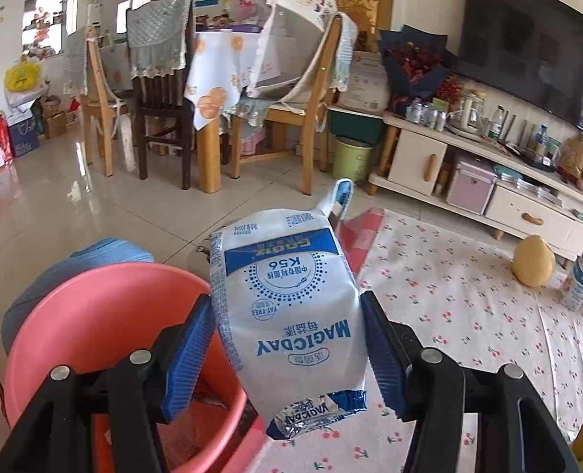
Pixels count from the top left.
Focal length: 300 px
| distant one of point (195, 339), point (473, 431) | point (473, 431) |
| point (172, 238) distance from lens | 111.6 centimetres |
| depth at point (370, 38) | 135.6 centimetres |
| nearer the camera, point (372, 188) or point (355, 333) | point (355, 333) |
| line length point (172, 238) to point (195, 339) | 111.5 centimetres |
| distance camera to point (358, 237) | 44.1 centimetres |
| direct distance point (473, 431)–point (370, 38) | 177.4 centimetres |
